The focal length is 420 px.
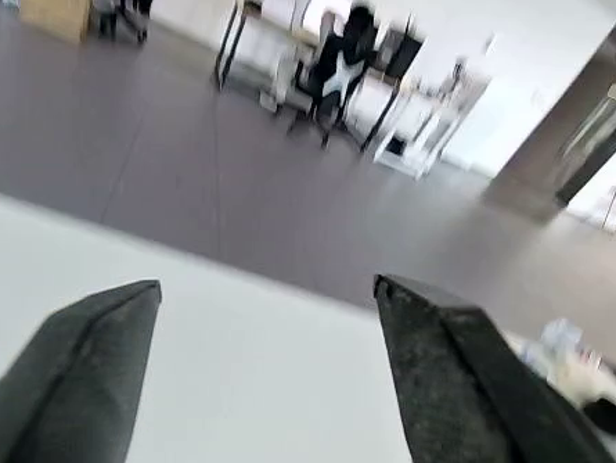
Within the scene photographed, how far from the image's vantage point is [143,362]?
87 mm

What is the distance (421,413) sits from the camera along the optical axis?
0.077 meters

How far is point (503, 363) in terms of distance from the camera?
65 mm

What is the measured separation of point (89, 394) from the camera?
0.064 meters

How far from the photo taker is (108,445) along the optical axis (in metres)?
0.070
